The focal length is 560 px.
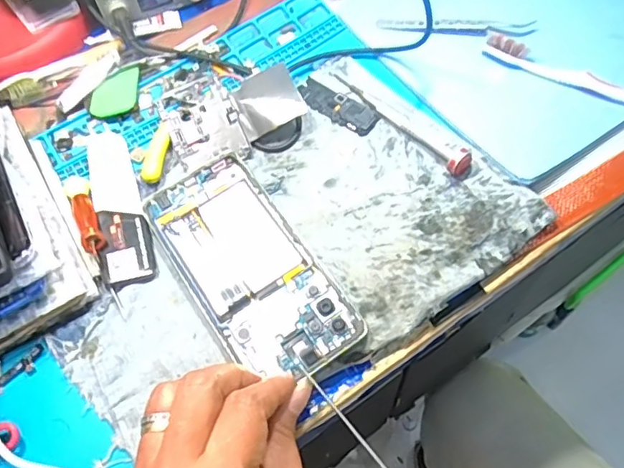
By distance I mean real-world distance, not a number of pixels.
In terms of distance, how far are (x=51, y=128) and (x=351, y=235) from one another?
23.9cm

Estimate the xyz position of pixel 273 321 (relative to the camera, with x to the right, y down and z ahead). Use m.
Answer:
(-0.022, 0.051, 0.327)

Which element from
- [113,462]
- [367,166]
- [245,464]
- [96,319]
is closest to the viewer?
[245,464]

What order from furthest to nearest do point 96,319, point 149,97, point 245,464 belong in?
point 149,97
point 96,319
point 245,464

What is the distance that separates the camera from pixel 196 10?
478mm

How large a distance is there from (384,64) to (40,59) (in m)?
0.267

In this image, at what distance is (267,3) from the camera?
18.29 inches

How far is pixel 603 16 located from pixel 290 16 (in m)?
0.242

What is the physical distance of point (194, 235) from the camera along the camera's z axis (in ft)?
1.163

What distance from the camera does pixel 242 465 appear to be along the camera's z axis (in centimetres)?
24.2

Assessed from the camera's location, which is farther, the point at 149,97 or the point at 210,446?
the point at 149,97

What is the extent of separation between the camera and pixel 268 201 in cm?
36.9

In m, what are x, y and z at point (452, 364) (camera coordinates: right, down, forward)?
(0.139, 0.129, 0.554)

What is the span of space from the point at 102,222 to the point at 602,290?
1.285 m

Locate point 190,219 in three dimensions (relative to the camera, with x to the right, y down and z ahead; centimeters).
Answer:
(-7.8, -0.9, 35.9)

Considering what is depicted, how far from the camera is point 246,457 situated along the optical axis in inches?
9.69

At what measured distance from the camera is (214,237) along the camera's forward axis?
35.4 cm

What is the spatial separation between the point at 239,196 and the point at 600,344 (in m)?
1.334

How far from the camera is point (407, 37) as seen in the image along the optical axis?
41.5cm

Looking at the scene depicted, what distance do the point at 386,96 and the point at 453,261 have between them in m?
0.134

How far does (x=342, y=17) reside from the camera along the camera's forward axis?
44.8 cm

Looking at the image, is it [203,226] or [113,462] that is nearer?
[113,462]

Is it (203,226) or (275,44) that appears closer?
(203,226)
